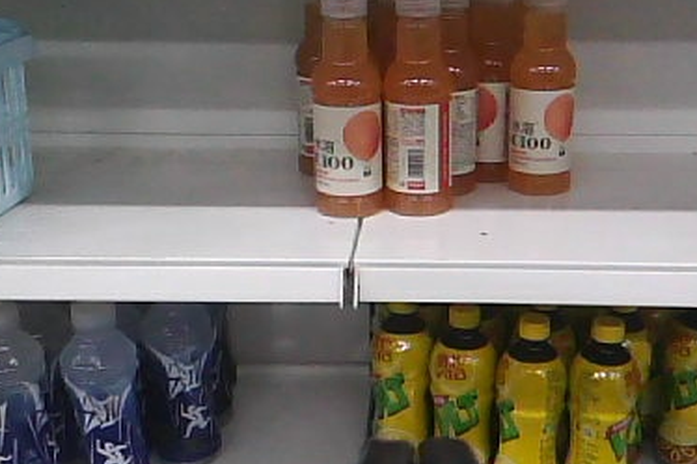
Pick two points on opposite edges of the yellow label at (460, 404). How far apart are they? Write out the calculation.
Real span: about 5.7 cm
Endpoints: (433, 404), (491, 406)
Span in pixels = sqrt((491 - 433)^2 + (406 - 404)^2) = 58 px
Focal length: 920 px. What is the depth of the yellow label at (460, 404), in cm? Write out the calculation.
Depth = focal length * real span / span in pixels = 920 * 5.7 / 58 = 90.4 cm
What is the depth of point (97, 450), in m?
0.901
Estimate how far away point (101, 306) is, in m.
0.868
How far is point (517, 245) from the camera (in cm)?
79.3
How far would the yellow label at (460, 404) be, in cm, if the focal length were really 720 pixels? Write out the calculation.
Depth = focal length * real span / span in pixels = 720 * 5.7 / 58 = 70.8 cm
